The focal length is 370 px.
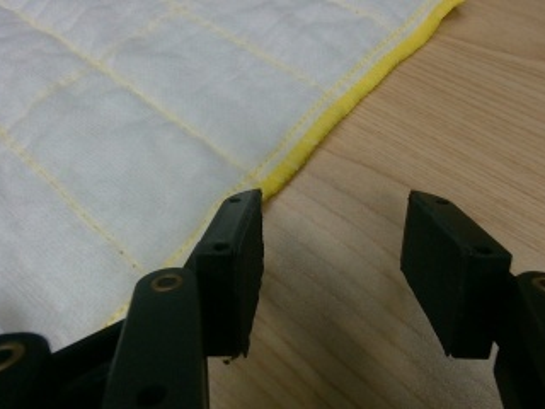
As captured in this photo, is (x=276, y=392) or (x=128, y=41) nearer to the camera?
(x=276, y=392)

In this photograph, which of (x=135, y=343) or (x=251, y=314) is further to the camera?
(x=251, y=314)

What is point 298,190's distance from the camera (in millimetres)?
128

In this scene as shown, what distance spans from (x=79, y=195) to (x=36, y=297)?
0.116 feet

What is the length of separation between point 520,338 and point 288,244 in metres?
0.070

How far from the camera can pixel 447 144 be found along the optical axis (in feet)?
0.438

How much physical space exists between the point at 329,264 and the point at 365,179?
1.34 inches

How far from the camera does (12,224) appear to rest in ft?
0.421

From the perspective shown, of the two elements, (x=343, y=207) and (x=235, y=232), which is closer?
(x=235, y=232)

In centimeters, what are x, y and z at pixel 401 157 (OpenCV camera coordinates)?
(4.7, -1.7, 13.2)

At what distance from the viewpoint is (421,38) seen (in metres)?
0.156

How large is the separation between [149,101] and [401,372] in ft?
0.430

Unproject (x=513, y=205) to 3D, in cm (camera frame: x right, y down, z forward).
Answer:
(8.3, 0.0, 12.1)

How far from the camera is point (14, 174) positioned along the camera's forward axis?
0.138 meters

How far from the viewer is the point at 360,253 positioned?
4.60 inches

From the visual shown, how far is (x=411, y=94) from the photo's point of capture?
0.476 feet

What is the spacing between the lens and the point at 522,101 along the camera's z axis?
141 millimetres
